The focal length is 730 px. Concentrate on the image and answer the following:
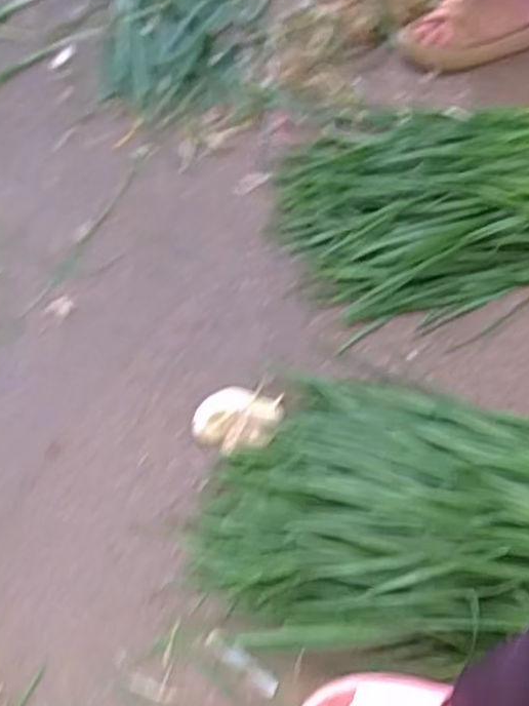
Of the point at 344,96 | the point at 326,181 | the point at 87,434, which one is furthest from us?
the point at 344,96

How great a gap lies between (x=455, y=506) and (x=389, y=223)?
40.8 centimetres

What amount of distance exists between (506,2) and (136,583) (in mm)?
1008

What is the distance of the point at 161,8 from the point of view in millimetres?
1275

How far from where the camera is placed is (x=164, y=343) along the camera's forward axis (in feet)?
2.855

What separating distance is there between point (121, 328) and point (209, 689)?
0.432m

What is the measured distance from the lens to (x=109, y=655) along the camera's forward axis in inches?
26.02

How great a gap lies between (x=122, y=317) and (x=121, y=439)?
0.552 feet

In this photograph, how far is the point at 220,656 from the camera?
64.4 cm

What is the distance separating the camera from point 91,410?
829mm

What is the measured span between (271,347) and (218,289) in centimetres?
11.9

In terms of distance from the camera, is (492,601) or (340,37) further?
(340,37)

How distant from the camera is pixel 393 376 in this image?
0.803 m

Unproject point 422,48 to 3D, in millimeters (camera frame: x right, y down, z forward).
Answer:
(246, -467, 1152)

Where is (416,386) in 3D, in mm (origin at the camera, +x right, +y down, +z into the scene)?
(167, 37, 792)

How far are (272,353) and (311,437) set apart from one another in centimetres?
13.6

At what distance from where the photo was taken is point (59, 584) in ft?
2.322

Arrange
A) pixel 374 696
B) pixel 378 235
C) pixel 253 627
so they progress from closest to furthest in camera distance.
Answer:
pixel 374 696
pixel 253 627
pixel 378 235

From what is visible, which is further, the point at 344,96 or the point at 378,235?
the point at 344,96

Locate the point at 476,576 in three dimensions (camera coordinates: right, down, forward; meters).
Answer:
(0.177, 0.187, 0.590)

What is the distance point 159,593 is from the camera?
0.689 m

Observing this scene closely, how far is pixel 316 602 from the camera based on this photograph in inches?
24.67

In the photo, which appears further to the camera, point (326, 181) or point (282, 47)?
point (282, 47)
